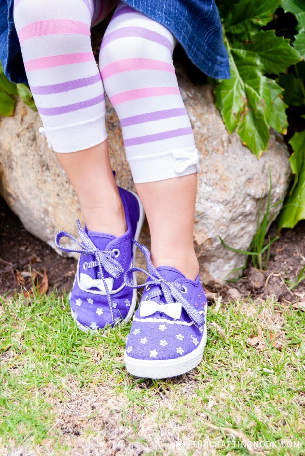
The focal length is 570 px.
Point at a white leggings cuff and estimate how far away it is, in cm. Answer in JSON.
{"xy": [164, 164], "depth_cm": 55.6}
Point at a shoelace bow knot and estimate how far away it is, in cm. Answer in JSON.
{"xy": [98, 254], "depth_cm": 58.9}
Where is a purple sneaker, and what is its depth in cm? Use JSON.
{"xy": [104, 271], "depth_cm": 59.1}
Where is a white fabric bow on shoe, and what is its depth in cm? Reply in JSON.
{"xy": [161, 307], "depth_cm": 55.2}
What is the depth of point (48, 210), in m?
0.734
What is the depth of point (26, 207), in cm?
76.6
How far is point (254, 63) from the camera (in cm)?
69.4
